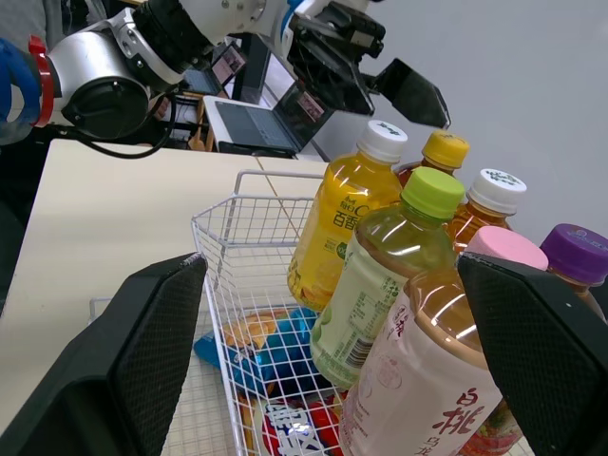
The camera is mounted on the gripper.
Input: Any idea how wide the green cap at (x=431, y=192) is?
Output: 2.8 cm
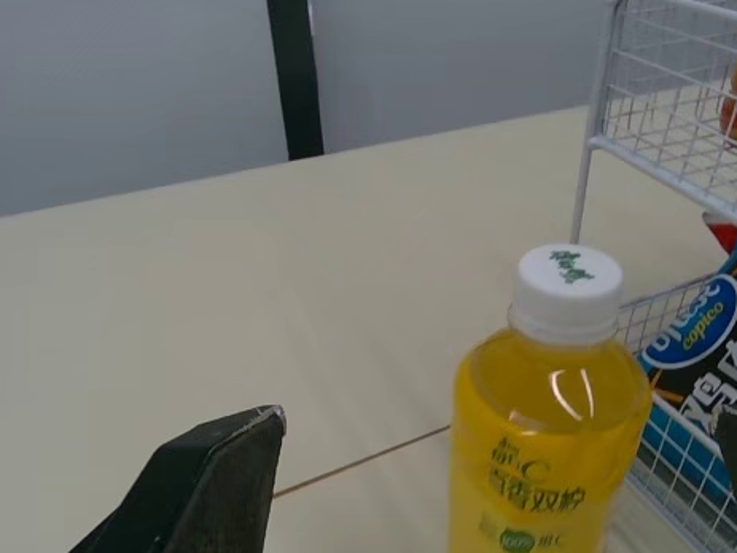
Input: Any idea how wide the white cap is?
Output: 2.8 cm
